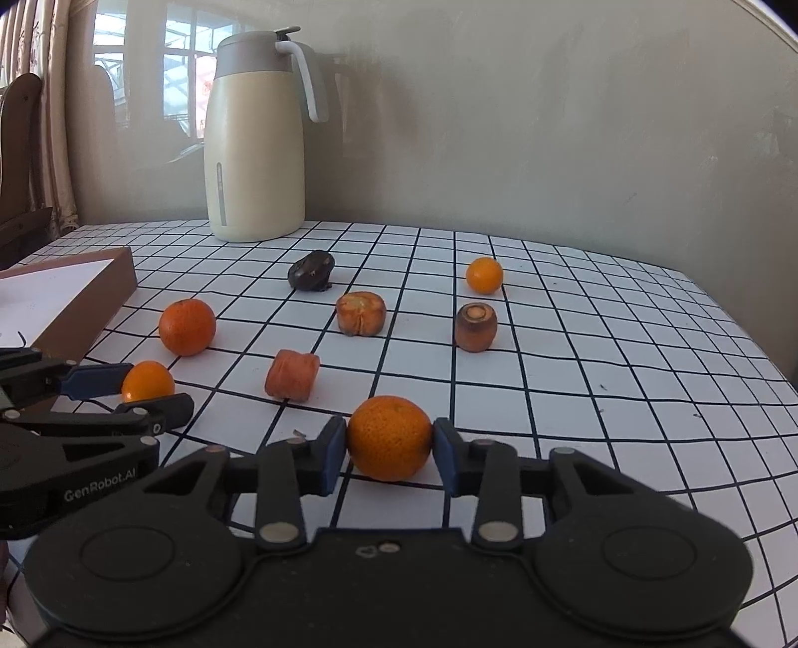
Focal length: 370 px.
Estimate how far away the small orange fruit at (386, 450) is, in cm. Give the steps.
Actual span ≈ 3.4 cm
Opposite edges: (383, 481), (394, 395)
Apparent span = sqrt((394 - 383)^2 + (481 - 395)^2) = 87 px
Distance = focal length * actual span / apparent span = 370 * 3.4 / 87 = 14.5 cm
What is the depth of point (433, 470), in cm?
16.9
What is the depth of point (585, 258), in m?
0.445
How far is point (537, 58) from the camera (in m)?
0.367
